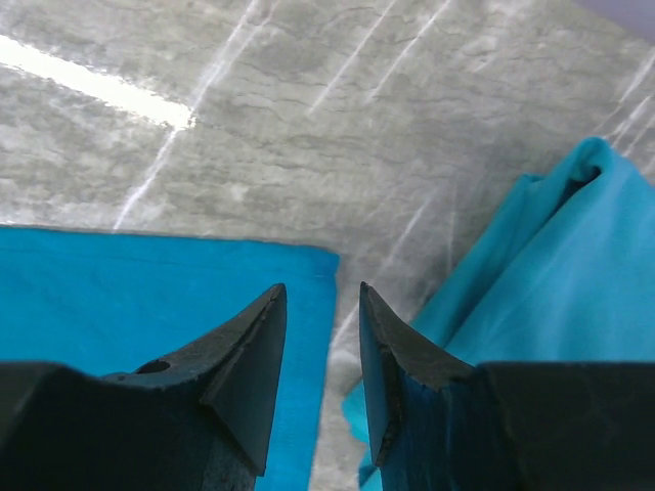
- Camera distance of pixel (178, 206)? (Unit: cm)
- 18.1 cm from the camera.
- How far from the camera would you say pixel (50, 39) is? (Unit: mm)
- The depth is 159 mm.
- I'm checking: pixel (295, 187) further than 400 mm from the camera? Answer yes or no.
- No
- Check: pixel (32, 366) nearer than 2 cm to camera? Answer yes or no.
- No
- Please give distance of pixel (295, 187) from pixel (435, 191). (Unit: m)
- 0.067 m
